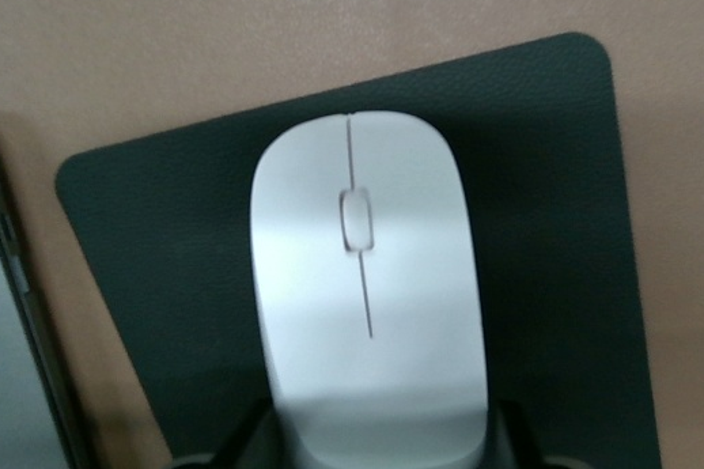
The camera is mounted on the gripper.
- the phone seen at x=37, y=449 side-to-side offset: left by 11.1 cm
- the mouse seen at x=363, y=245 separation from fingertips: 6.6 cm
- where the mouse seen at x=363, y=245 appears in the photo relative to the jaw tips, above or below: above
